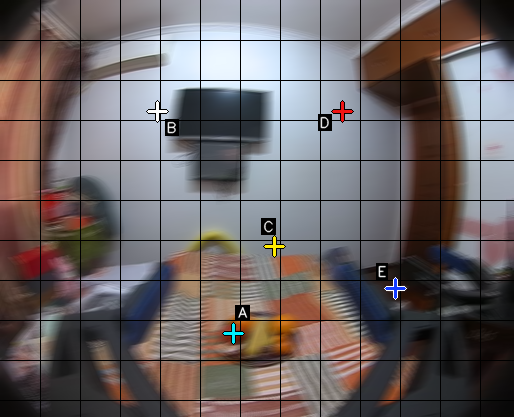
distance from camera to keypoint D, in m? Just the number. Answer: 1.62
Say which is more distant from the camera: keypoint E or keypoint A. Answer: keypoint E
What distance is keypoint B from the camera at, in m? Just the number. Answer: 1.36
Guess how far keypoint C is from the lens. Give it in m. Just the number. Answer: 1.69
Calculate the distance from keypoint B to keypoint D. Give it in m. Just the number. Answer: 1.68
